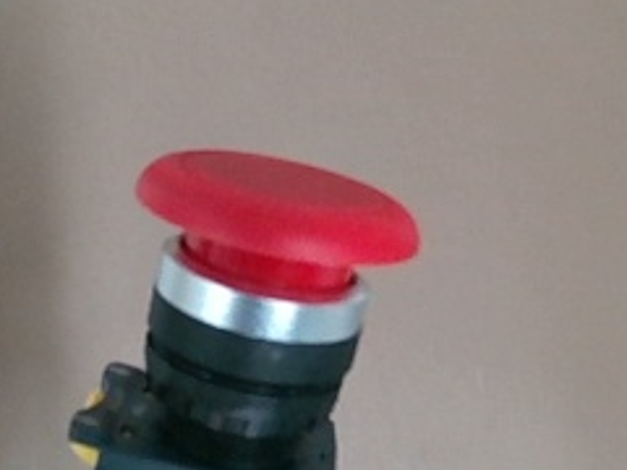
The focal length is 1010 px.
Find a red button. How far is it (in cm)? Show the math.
Location: (270, 225)
Opposite edges: (142, 201), (413, 255)
Size in the image = sqrt((413 - 142)^2 + (255 - 201)^2) = 276 px
Physical size: about 3.8 cm
Distance = focal length * physical size / size in the image = 1010 * 3.8 / 276 = 13.9 cm
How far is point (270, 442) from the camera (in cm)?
13.7
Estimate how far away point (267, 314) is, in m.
0.130
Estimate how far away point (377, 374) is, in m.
0.453
